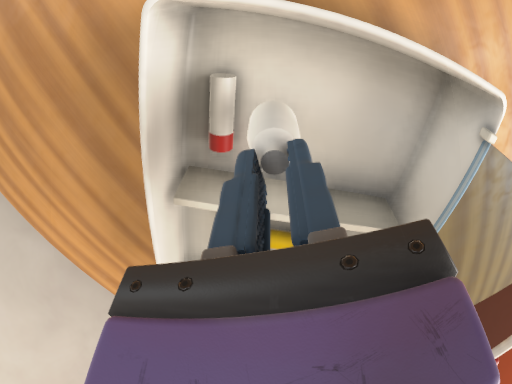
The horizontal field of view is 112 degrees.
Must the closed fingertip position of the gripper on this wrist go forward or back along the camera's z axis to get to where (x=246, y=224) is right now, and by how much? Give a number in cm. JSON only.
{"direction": "back", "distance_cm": 5.6}

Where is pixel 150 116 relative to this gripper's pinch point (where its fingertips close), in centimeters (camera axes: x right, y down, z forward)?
(-8.1, -3.4, 0.5)

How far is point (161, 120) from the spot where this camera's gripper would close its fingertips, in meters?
0.095

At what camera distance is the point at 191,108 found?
0.234 metres

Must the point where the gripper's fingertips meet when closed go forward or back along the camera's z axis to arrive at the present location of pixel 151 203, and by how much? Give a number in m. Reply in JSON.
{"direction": "forward", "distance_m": 0.042}

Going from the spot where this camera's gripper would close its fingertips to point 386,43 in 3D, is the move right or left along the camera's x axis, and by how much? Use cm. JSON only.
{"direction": "right", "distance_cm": 7.8}

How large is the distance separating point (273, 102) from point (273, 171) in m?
0.062

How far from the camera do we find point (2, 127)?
0.250 metres

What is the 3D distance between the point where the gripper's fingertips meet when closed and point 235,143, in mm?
112

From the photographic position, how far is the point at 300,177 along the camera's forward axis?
0.109 meters

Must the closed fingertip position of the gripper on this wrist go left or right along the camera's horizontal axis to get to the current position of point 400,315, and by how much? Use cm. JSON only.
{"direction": "right", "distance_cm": 1.7}

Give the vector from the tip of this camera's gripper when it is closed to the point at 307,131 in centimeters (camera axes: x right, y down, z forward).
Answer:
(3.8, -4.2, 9.2)

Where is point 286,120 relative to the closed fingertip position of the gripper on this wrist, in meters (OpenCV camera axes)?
(0.007, -0.029, 0.007)

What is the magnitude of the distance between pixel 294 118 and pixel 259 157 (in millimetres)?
41

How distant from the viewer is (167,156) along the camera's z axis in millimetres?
215

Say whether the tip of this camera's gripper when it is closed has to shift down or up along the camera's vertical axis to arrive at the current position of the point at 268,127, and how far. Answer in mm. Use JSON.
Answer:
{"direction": "up", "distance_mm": 23}

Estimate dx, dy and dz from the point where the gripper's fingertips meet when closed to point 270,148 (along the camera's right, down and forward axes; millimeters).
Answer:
(-4, -8, -9)

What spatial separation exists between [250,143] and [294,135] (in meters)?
0.028

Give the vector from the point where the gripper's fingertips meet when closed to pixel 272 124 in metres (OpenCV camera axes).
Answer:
(-0.002, -0.025, 0.001)

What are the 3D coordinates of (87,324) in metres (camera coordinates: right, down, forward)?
(-0.859, 0.676, 1.021)
